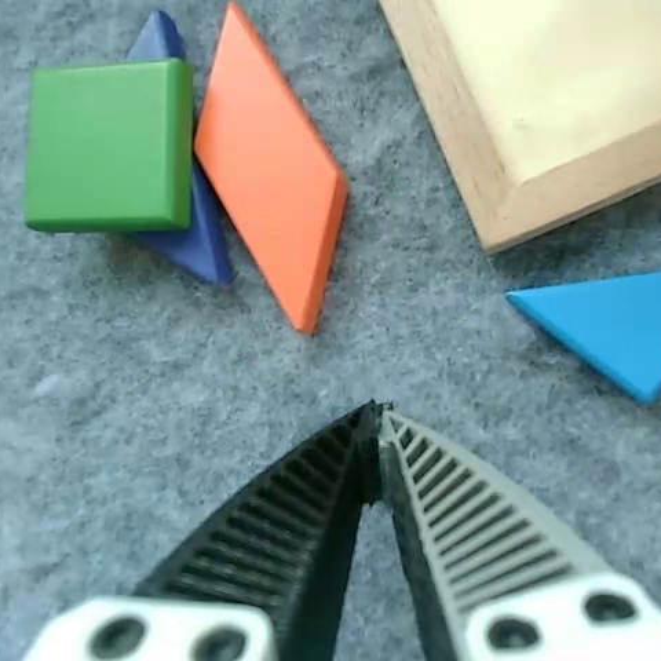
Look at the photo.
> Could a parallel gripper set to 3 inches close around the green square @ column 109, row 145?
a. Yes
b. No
a. Yes
